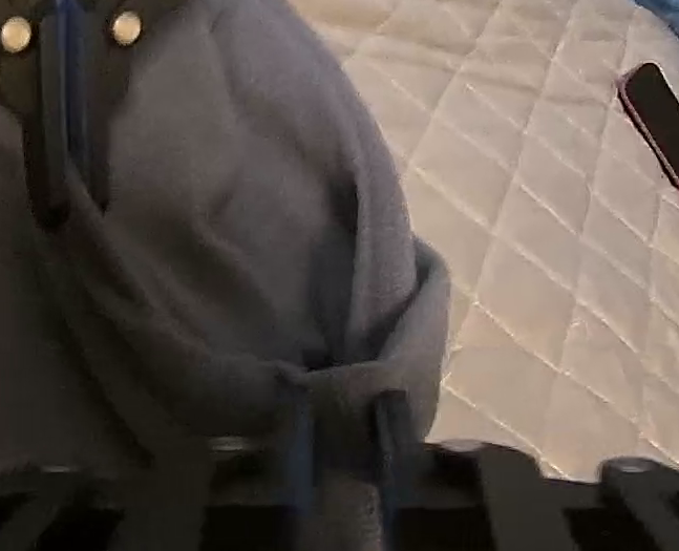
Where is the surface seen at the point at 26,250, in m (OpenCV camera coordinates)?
(-0.077, -0.006, 0.182)

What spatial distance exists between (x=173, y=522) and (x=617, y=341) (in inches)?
11.09

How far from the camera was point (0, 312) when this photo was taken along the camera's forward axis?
0.570 feet

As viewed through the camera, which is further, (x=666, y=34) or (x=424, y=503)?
(x=666, y=34)

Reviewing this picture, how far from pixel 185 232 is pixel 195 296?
0.017 m

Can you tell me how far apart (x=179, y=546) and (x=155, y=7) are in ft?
0.478

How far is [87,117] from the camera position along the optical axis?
17.7cm

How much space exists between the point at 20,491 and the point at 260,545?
0.105 ft

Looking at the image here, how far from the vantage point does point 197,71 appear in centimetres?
21.8

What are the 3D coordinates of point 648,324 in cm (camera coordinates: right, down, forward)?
(14.4, 2.4, 34.5)

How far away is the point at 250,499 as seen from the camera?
99 mm

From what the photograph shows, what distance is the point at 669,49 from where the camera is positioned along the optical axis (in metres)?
0.511

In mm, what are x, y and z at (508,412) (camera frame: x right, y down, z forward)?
(60, 49, 269)

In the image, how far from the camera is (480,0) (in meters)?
0.422

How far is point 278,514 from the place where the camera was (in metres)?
0.100

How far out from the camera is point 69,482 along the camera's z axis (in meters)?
0.085

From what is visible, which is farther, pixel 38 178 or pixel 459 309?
pixel 459 309

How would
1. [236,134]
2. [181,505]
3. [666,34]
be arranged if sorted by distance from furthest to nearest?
[666,34]
[236,134]
[181,505]

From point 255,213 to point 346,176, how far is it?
31mm

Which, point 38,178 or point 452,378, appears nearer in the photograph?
point 38,178

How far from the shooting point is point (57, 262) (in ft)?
0.586

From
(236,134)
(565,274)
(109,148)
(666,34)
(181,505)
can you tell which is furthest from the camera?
(666,34)

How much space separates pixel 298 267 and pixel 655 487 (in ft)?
0.438
